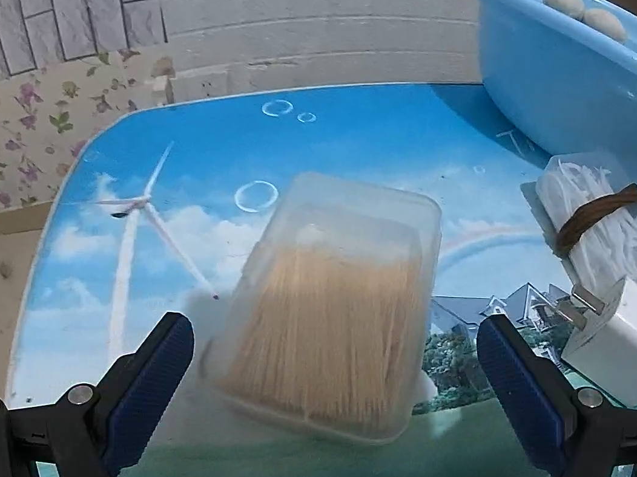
The toothpick box: how wide?
[a] 0.077 m [b] 0.135 m
Answer: a
Which is at a greater distance from the camera, the printed tabletop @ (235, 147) or the white charger plug?
[a] the white charger plug [b] the printed tabletop
Answer: b
In terms of distance to the camera, which is greater: the toothpick box or the blue basin?
[a] the blue basin [b] the toothpick box
Answer: a
